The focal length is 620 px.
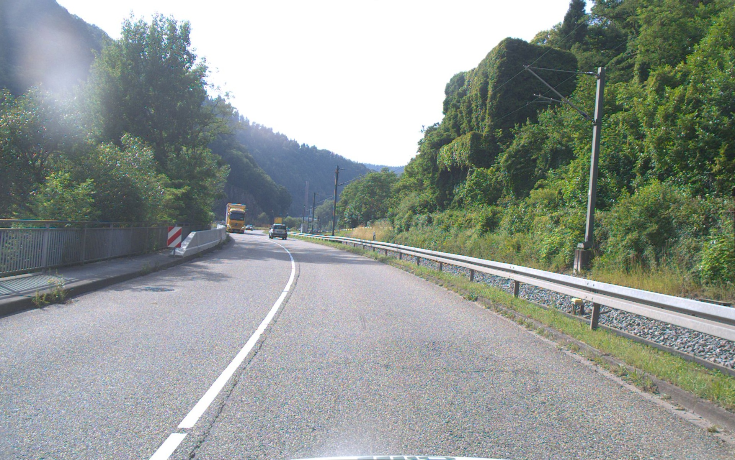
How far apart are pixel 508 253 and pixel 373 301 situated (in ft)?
57.2

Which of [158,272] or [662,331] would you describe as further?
[158,272]

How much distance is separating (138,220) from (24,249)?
32.5ft

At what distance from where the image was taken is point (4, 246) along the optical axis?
12.8 meters

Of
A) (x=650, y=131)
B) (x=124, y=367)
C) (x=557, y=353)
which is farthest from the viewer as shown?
(x=650, y=131)

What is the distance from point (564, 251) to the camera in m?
25.1

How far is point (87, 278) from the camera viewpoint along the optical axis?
47.1ft

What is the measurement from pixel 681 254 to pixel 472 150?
3197 centimetres

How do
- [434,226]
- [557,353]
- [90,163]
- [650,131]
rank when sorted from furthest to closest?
[434,226]
[650,131]
[90,163]
[557,353]

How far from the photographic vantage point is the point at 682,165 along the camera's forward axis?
23494 millimetres

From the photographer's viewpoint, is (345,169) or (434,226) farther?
(345,169)

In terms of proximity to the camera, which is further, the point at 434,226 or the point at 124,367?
the point at 434,226

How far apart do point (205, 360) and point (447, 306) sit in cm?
657

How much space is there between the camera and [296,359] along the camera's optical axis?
23.7ft

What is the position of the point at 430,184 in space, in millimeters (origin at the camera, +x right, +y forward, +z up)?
(6042, 65497, 4205)

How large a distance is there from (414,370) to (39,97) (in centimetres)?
2066

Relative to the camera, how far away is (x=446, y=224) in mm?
46401

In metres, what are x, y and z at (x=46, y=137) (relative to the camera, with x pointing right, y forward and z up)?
(-10.84, 20.50, 2.81)

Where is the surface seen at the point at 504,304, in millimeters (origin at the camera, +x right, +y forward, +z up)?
(2547, 12017, -1454)

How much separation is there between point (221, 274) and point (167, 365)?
41.8 ft

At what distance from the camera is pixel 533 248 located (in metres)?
28.0

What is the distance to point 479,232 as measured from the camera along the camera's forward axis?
3678 cm

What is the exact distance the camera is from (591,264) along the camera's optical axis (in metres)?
23.0
